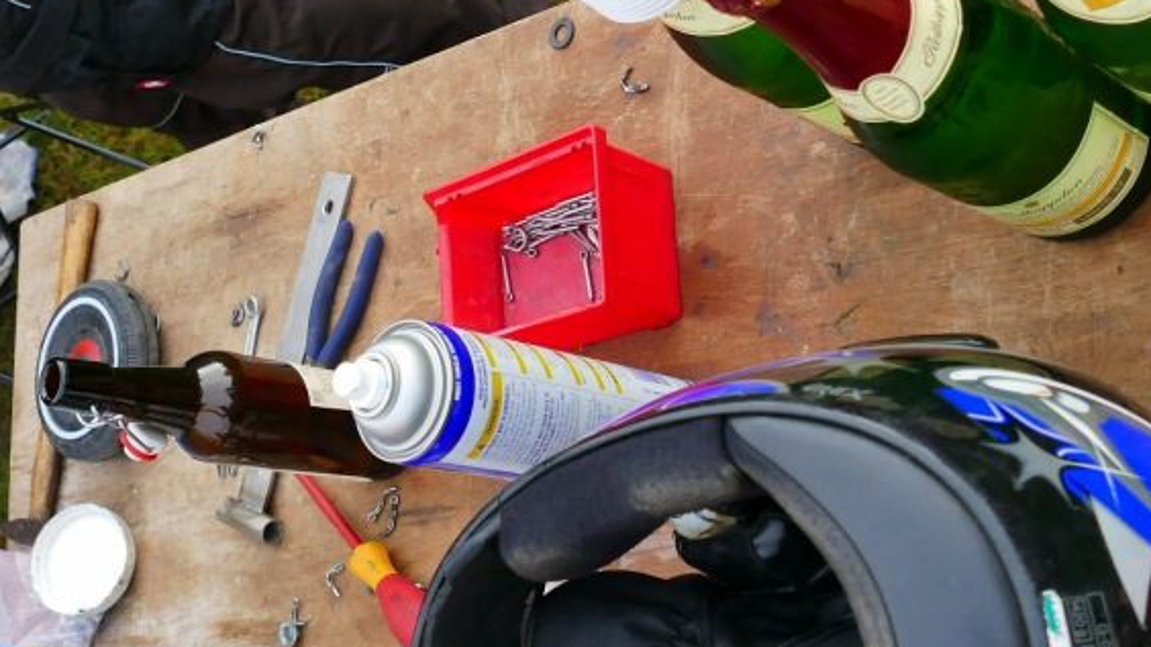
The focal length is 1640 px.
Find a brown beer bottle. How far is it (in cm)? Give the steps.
Pixel: (225, 411)
Endpoints: (41, 370), (394, 468)
Size in pixels = √((394 - 41)² + (468 - 370)²) = 366 px
Real size ≈ 20.6 cm
Distance from the camera = focal length × real size / size in pixels = 1640 × 20.6 / 366 = 92.3 cm
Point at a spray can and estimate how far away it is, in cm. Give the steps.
Pixel: (482, 396)
Endpoints: (339, 392), (684, 384)
Size in pixels = √((684 - 339)² + (392 - 384)²) = 345 px
Real size ≈ 16.6 cm
Distance from the camera = focal length × real size / size in pixels = 1640 × 16.6 / 345 = 78.9 cm
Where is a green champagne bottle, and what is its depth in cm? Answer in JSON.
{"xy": [933, 76], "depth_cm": 67.9}
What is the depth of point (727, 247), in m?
0.910
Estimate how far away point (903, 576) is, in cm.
55.0
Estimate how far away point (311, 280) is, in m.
1.073
